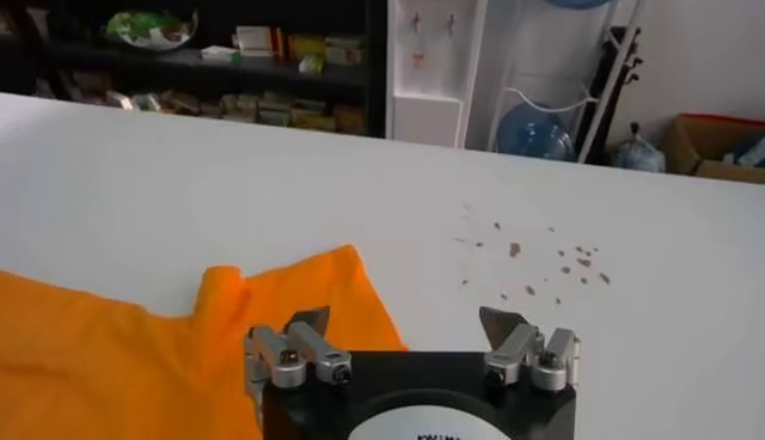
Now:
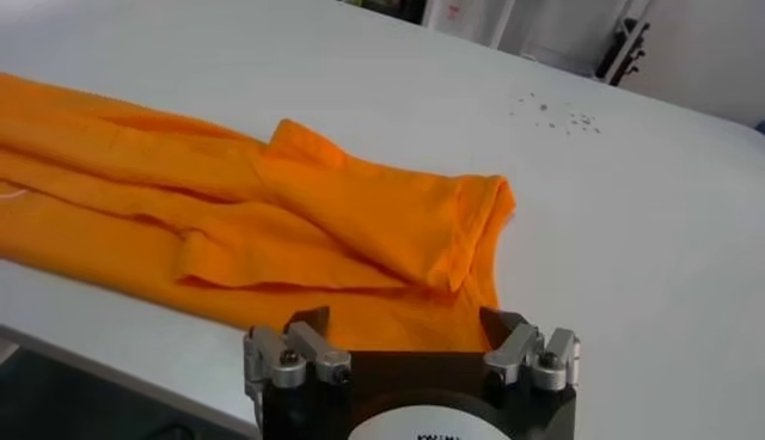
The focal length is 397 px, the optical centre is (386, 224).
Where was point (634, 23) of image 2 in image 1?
[623, 30]
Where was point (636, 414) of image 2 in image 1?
out of view
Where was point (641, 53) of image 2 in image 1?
[637, 60]
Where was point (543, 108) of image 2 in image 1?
[514, 251]
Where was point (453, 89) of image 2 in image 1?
[373, 250]
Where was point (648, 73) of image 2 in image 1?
[649, 78]
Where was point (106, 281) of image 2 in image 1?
out of view
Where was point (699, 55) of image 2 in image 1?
[706, 48]
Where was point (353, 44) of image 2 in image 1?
[231, 199]
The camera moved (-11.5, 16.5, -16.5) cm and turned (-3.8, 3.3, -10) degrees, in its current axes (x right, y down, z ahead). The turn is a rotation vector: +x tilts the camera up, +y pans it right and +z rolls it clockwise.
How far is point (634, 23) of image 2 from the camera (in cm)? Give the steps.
Match in image 1: (623, 30)
Lens distortion: small
Corrected for the turn = (623, 30) rotated by (3.8, -3.3, 10) degrees = (632, 47)
Parallax in y = 47 - 23 = 24 px
Pixels from centre = 47 - 224 = -177 px
Depth = (focal length * move down - pixels from centre * move ahead) / parallax = (397 * 16.5 - (-177) * (-16.5)) / 24 = (6550.5 - 2920.5) / 24 = 3630 / 24 = 151.2 cm
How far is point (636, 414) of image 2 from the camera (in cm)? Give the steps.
Match in image 1: out of view, so can't triangulate
Depth ~ 23.9 cm
